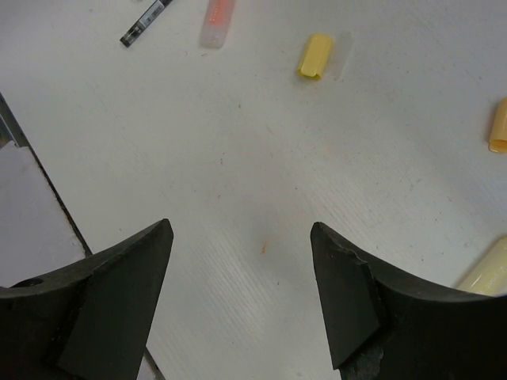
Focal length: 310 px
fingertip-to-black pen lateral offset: left 11 centimetres
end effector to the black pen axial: 26 centimetres
